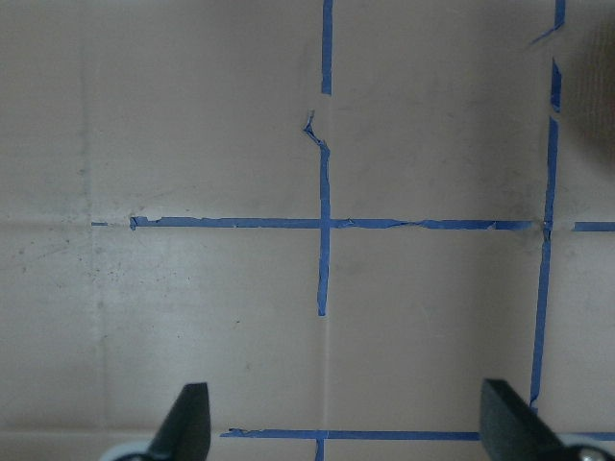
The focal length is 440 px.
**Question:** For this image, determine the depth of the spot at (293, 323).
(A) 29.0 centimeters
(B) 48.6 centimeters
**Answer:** B

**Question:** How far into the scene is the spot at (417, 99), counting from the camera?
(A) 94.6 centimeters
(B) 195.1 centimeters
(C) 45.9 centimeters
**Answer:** C

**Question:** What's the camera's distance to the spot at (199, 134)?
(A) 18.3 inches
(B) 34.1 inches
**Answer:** A

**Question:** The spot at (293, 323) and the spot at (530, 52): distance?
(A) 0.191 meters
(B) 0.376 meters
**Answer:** B

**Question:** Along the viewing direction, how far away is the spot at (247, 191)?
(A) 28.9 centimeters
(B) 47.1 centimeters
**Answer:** B

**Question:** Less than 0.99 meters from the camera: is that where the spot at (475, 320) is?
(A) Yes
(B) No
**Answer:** A

